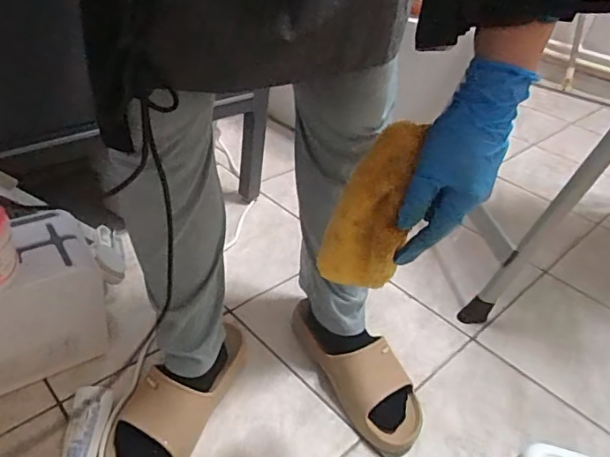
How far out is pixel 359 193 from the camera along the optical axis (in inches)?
17.28

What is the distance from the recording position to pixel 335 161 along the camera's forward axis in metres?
0.604

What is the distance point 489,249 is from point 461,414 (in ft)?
1.001

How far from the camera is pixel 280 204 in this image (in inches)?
44.04

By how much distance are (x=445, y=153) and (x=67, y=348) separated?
563 millimetres

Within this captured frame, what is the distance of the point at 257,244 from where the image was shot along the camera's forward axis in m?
1.029

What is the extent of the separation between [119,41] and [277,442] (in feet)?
1.774

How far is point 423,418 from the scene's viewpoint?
724mm

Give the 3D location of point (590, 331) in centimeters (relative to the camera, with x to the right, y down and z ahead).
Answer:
(54.0, 19.6, 99.8)

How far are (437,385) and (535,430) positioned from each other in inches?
5.75

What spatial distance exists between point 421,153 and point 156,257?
321 millimetres

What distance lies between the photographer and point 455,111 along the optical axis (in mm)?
394

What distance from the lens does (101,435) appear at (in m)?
0.622

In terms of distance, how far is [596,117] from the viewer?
5.350 ft

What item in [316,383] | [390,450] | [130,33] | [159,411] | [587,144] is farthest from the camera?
[587,144]

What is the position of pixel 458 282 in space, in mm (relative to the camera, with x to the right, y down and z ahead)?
(284, 101, 958)

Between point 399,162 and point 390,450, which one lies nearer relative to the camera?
point 399,162

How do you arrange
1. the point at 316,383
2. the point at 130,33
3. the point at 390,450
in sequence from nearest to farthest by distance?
the point at 130,33 < the point at 390,450 < the point at 316,383

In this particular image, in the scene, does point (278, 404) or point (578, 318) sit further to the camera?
point (578, 318)

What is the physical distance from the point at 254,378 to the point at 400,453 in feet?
0.756

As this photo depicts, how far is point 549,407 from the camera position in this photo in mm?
807

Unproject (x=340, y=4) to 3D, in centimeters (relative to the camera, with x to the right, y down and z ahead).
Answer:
(3.0, -19.3, 43.5)

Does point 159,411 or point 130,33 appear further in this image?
point 159,411
